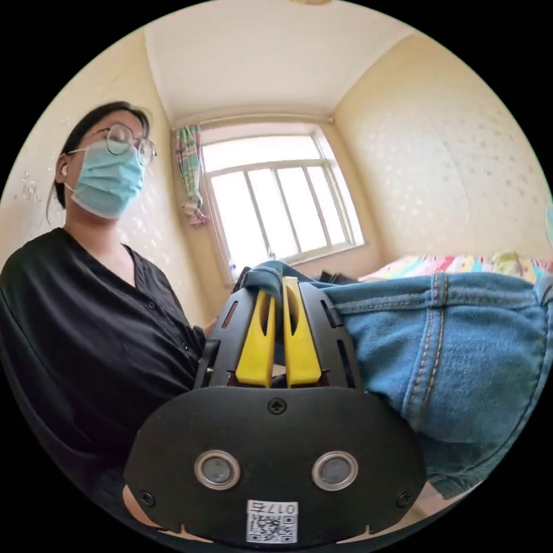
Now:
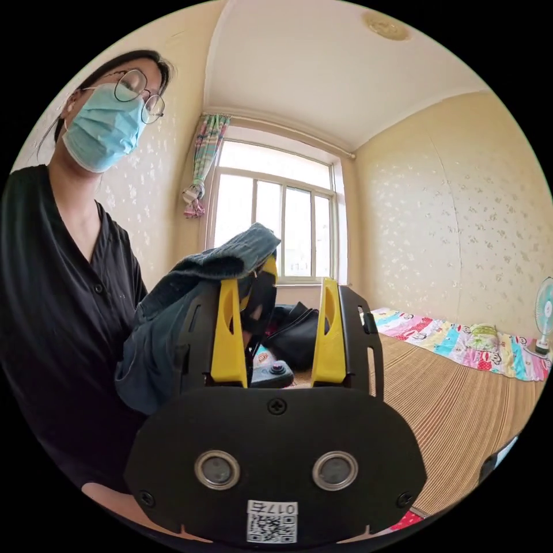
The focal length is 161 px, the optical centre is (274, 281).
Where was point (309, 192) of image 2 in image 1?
[300, 166]
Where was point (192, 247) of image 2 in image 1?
[208, 252]
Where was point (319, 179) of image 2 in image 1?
[305, 151]
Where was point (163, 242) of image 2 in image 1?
[182, 257]
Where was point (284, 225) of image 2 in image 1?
[287, 205]
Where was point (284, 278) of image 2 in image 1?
[302, 254]
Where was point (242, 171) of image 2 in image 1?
[230, 169]
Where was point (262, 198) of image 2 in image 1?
[257, 186]
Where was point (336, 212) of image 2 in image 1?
[332, 178]
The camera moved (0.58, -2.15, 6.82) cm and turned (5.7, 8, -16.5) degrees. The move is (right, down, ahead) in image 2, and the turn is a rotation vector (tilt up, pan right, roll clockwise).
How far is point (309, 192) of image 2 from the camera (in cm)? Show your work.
Same point in image 1: (300, 166)
Lens distortion: too large to triangulate
Estimated depth ~ 248.4 cm
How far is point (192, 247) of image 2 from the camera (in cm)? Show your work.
Same point in image 1: (208, 252)
Lens distortion: too large to triangulate
Estimated depth ~ 175.1 cm
